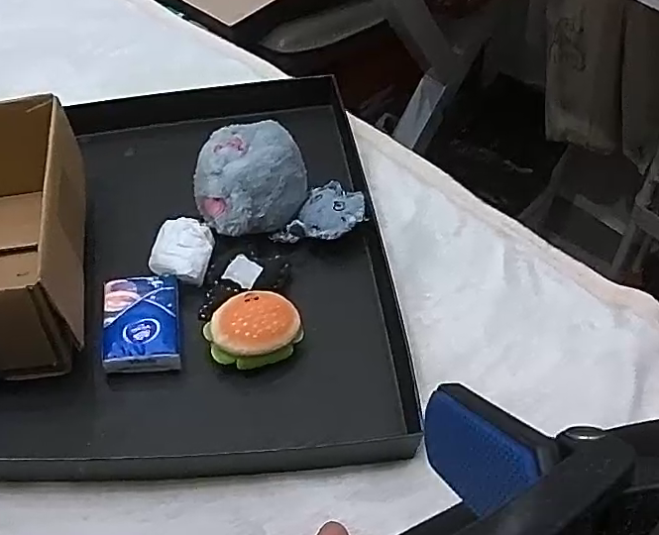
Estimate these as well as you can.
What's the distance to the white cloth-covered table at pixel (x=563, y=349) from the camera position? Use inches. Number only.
18.7

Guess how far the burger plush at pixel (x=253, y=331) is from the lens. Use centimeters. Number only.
45.8

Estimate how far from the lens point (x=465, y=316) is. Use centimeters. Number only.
49.8

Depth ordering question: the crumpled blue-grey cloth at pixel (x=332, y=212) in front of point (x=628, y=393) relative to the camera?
no

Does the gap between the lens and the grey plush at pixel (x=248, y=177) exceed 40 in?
no

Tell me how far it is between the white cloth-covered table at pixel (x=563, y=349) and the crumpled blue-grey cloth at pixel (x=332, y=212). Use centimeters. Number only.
18.9

